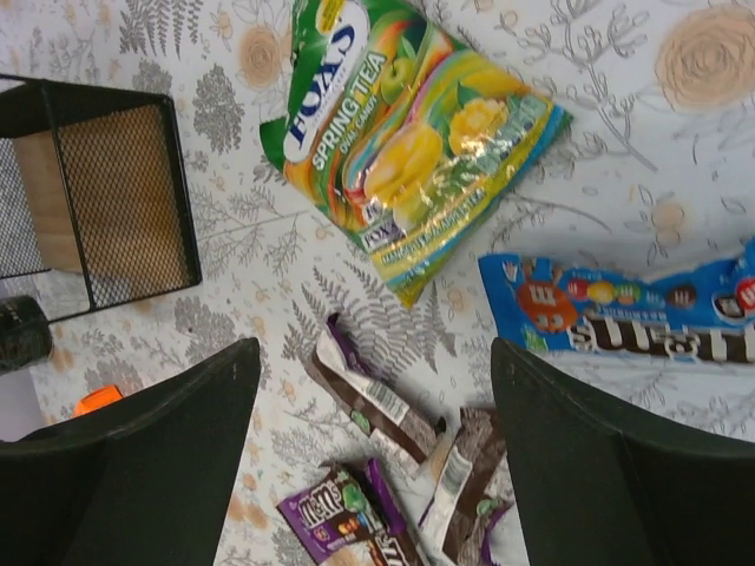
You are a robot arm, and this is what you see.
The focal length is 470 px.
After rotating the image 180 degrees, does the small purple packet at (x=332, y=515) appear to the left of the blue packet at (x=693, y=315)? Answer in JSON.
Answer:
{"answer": "no"}
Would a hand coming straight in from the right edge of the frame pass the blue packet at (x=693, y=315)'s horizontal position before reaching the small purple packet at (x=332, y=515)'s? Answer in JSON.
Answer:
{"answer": "yes"}
